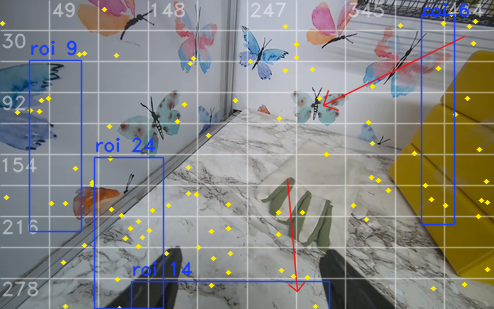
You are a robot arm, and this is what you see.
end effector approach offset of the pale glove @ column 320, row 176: 22.4 centimeters
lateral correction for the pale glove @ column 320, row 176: right 14.0 centimeters
